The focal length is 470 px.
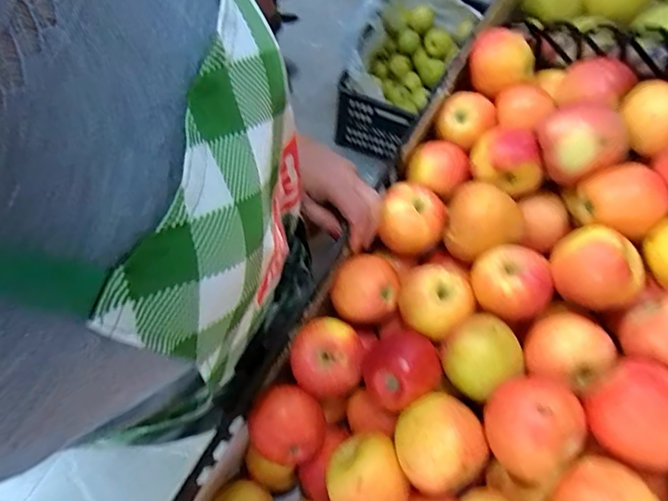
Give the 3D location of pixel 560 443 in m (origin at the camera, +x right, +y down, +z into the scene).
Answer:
(0.154, 0.131, 0.322)

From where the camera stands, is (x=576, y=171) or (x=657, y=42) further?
(x=657, y=42)

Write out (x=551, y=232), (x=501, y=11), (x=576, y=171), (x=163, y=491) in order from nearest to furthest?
(x=576, y=171), (x=551, y=232), (x=501, y=11), (x=163, y=491)

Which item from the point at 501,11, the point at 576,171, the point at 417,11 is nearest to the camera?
the point at 576,171

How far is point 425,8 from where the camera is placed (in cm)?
147.4

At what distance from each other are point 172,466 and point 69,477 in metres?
0.27

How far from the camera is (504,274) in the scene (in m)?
0.41

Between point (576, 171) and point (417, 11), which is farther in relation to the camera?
point (417, 11)

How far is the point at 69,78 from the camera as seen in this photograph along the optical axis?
0.609 ft

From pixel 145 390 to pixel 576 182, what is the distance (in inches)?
15.65

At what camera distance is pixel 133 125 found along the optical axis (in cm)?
20.3

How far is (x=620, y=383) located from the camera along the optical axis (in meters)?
0.33

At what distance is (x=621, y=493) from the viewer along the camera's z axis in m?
0.30

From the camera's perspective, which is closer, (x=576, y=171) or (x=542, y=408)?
(x=542, y=408)

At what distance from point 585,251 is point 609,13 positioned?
1.256 feet

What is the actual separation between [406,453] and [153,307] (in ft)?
0.85

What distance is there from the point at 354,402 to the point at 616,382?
8.80 inches

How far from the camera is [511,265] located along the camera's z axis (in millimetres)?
410

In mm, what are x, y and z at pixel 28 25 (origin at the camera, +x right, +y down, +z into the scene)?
(-112, -83, 173)

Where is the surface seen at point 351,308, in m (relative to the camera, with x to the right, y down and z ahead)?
(0.017, 0.055, 0.447)

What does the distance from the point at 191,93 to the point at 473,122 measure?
35.8 centimetres

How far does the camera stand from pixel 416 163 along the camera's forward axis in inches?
19.87

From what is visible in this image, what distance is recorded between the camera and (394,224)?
1.538 ft
